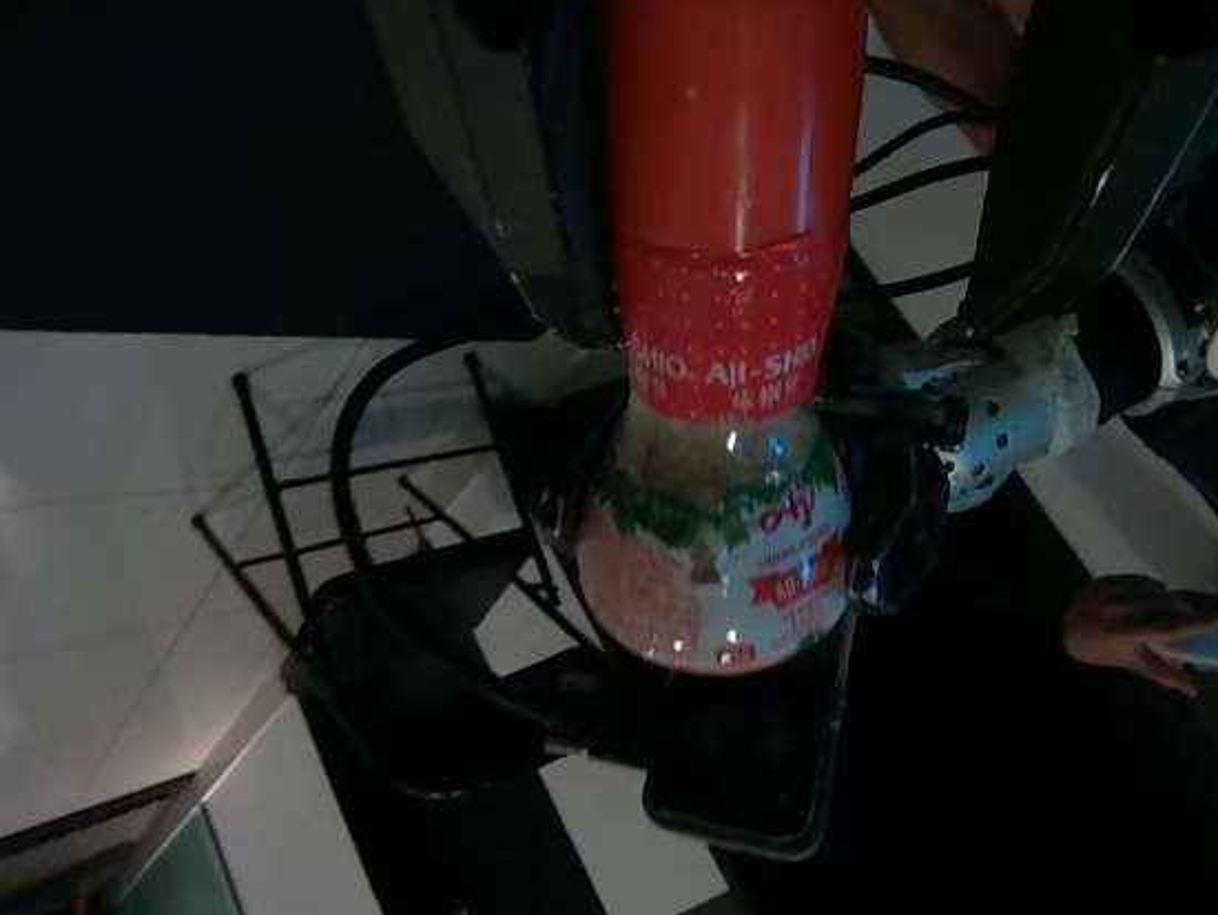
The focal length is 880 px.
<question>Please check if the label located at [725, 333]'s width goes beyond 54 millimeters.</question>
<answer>no</answer>
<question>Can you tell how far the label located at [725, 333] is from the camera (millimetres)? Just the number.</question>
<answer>94</answer>
